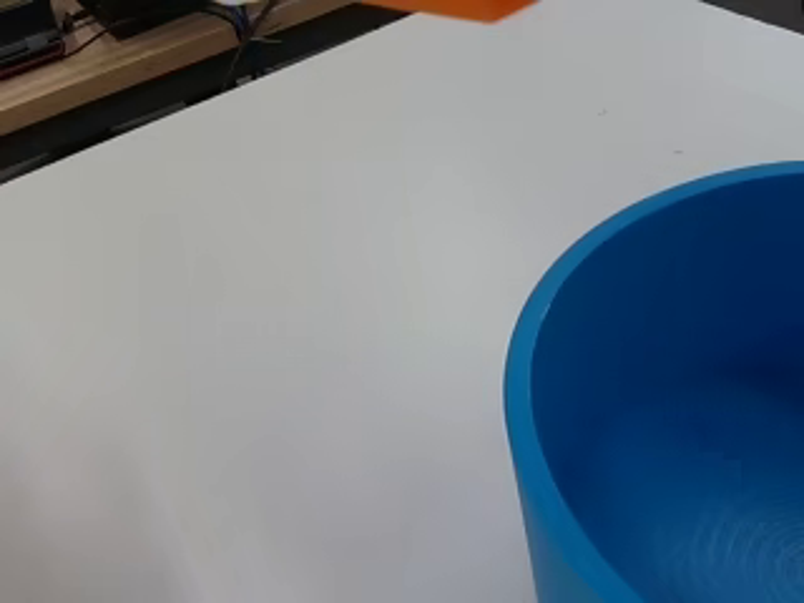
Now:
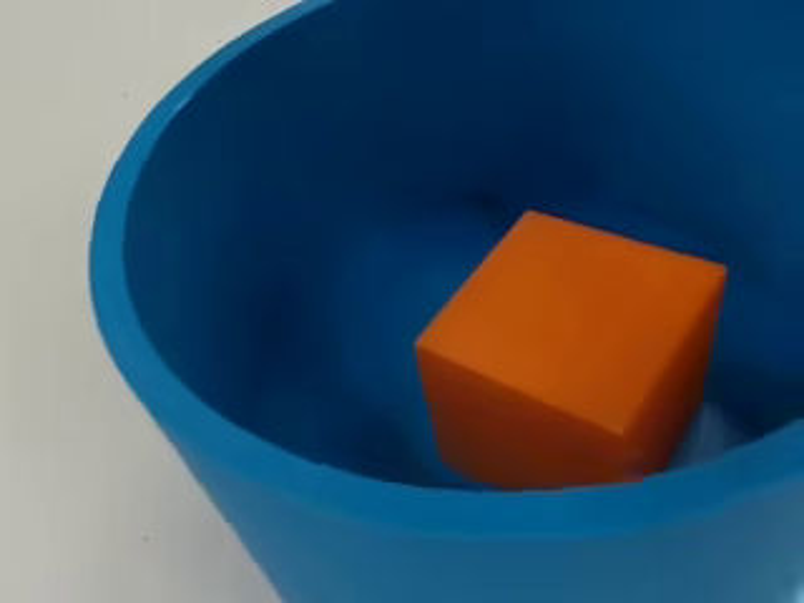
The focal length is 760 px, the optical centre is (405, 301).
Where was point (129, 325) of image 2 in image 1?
[580, 540]
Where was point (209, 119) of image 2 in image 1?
[562, 314]
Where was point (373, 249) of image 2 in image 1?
[657, 415]
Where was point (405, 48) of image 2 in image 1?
[717, 240]
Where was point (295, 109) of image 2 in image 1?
[616, 296]
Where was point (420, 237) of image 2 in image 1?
[701, 403]
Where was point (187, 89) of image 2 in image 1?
[548, 290]
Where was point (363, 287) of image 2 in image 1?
[647, 451]
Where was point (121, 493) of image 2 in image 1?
out of view
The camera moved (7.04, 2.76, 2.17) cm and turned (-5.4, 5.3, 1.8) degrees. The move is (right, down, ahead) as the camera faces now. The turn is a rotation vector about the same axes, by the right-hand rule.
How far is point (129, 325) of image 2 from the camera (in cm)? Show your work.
Match in image 1: (580, 540)
Lens distortion: small
Without the rotation = (580, 540) rotated by (5.4, -5.3, -1.8) degrees = (510, 456)
Parallax in x = 510 - 129 = 381 px
Pixels from centre = 510 - 405 = 105 px
Depth = (focal length * move right - pixels from centre * move ahead) / parallax = (760 * 7.04 - 105 * 2.17) / 381 = (5350.4 - 227.85) / 381 = 5122.55 / 381 = 13.4 cm
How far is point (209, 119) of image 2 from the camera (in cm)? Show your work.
Match in image 1: (562, 314)
Lens distortion: small
Without the rotation = (562, 314) rotated by (5.4, -5.3, -1.8) degrees = (489, 239)
Parallax in x = 489 - 209 = 280 px
Pixels from centre = 489 - 405 = 84 px
Depth = (focal length * move right - pixels from centre * move ahead) / parallax = (760 * 7.04 - 84 * 2.17) / 280 = (5350.4 - 182.28) / 280 = 5168.12 / 280 = 18.5 cm
